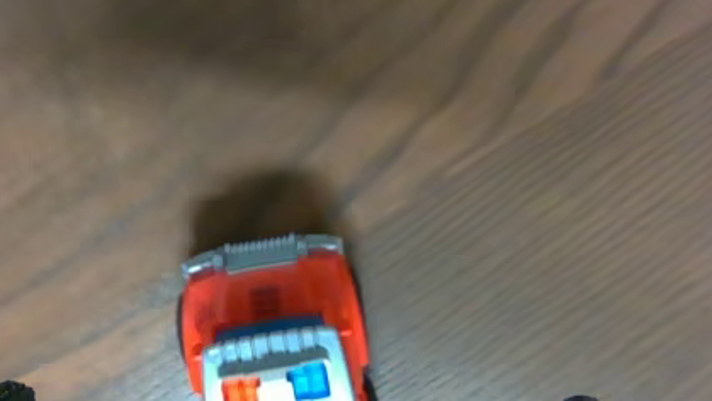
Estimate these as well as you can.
the surface at (x=371, y=293) depth estimate: 21.1 centimeters
the surface at (x=371, y=293) to the surface at (x=306, y=128) straight line: 6.7 centimeters
the surface at (x=649, y=75) ↔ the surface at (x=146, y=398) distance: 22.7 centimeters
the surface at (x=554, y=22) range from camera: 21.5 centimeters
the surface at (x=649, y=75) z distance from camera: 22.1 centimeters
est. distance the surface at (x=554, y=22) to the surface at (x=189, y=223): 15.4 centimeters
